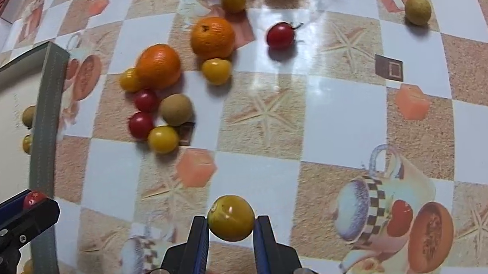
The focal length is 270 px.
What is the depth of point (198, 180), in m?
0.199
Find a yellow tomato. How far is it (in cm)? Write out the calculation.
Location: (231, 218)
Edges: (214, 201), (248, 236)
Span in pixels = √((248 - 214)² + (236 - 201)²) = 49 px
Real span ≈ 2.2 cm
Depth = focal length × real span / span in pixels = 270 × 2.2 / 49 = 12.1 cm
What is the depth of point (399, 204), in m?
0.160
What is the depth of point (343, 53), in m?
0.185
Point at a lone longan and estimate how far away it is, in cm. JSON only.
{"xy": [418, 9], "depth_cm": 15.4}
